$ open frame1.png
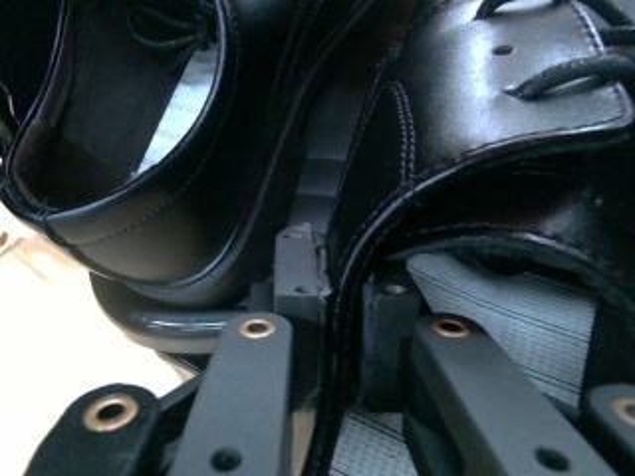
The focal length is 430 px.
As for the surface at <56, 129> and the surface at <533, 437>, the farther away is the surface at <56, 129>.
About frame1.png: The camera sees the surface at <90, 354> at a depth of 30 centimeters.
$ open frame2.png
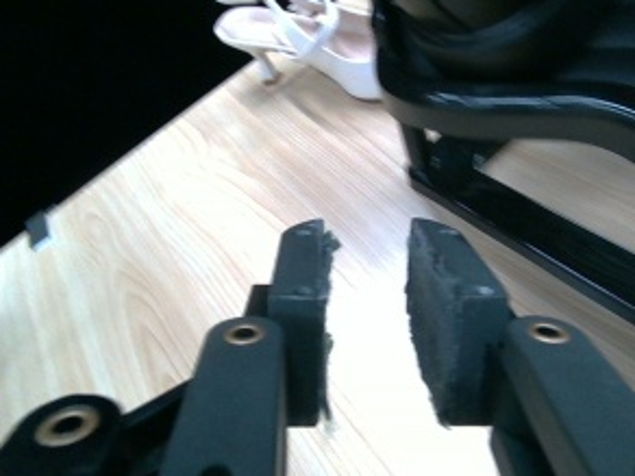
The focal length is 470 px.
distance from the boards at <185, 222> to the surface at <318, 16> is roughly 21 centimeters
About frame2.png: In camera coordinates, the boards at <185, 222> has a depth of 39 centimeters.
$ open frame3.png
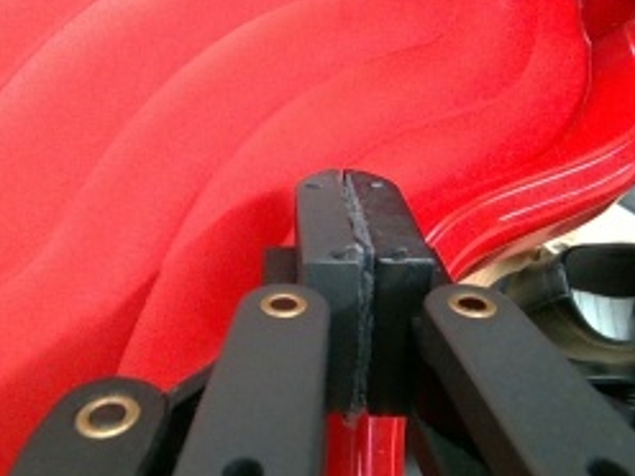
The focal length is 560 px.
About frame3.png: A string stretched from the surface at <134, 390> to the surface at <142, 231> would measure 6 centimeters.
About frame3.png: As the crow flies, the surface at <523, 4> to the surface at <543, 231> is 7 centimeters.
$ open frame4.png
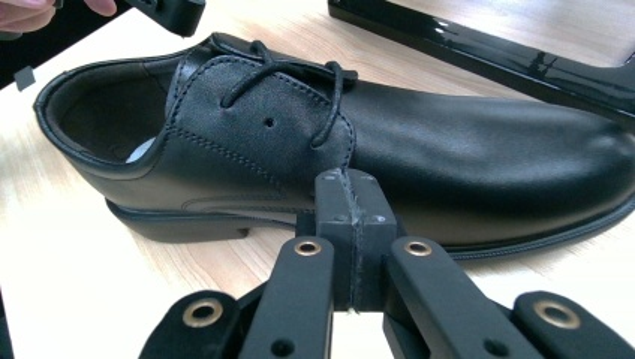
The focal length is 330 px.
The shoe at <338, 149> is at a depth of 13 centimeters.
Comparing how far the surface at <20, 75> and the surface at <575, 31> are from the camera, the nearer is the surface at <575, 31>.
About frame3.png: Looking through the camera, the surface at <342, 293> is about 8 centimeters away.
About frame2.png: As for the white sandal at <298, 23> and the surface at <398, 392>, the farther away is the white sandal at <298, 23>.
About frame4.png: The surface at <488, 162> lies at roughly 13 centimeters from the camera.
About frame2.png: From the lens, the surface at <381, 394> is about 25 centimeters away.
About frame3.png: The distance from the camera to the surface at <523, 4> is 17 centimeters.
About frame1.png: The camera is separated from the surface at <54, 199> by 14 centimeters.
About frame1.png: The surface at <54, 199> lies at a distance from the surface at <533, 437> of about 15 centimeters.
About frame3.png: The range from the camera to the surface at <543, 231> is 14 centimeters.
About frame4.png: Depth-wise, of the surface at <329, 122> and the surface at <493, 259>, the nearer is the surface at <329, 122>.
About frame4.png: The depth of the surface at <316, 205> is 9 centimeters.
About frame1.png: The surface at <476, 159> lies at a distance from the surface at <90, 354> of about 32 centimeters.
